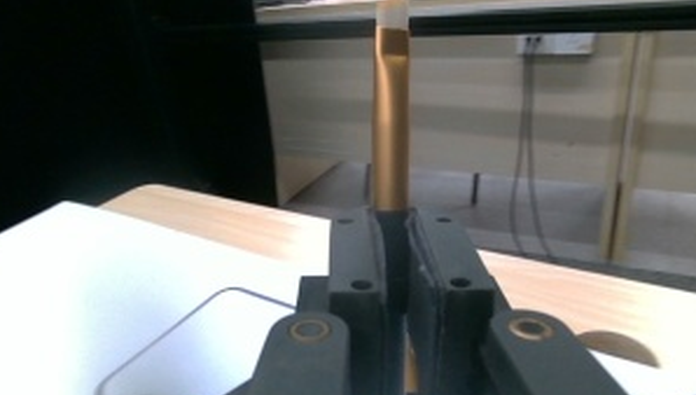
Which would the camera see as farther away: the pencil seen at (391,115) or the point at (655,237)?
Farther: the point at (655,237)
how far away is the point at (664,101) from the camera in this shot
Round it.
Looks like 4 feet.
Which has the larger depth value, the point at (519,167) or the point at (3,286)?
The point at (519,167), by depth.
What's the distance from my viewpoint to the point at (461,108)? Round it.
It's about 5 feet away.
Find out if the point at (188,99) is farther than 8 feet from the camera
no
